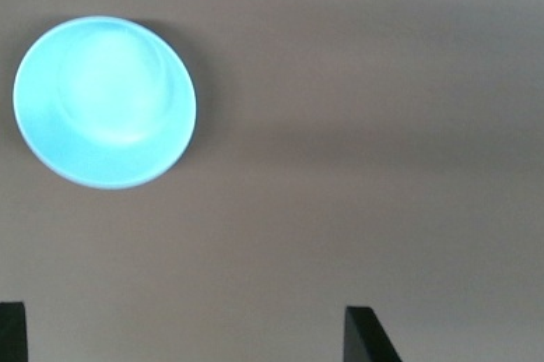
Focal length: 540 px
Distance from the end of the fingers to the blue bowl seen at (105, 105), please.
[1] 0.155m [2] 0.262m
[2] 0.262m
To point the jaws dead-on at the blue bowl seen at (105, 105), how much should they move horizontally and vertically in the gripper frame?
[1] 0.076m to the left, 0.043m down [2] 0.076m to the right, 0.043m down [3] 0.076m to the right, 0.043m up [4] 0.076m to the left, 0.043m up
[4] 0.076m to the left, 0.043m up
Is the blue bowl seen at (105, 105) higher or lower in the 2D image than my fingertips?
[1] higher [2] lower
[1] higher
